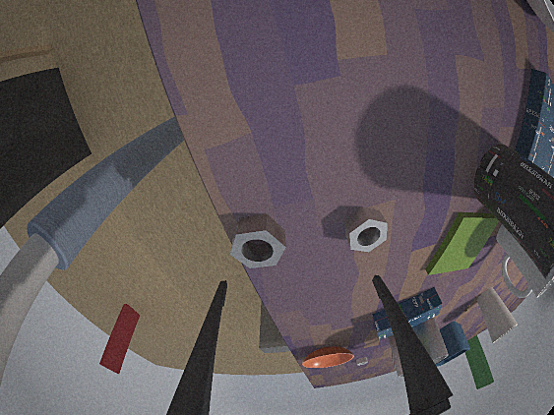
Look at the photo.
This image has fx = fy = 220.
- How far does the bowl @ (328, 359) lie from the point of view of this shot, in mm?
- approximately 372 millimeters
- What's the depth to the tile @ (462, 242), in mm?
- approximately 188 millimeters
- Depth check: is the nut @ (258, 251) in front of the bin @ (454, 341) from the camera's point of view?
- yes
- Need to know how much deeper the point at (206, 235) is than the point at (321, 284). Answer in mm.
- approximately 1146 millimeters
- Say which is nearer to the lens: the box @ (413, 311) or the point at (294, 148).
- the point at (294, 148)
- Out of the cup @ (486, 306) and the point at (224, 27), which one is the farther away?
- the cup @ (486, 306)
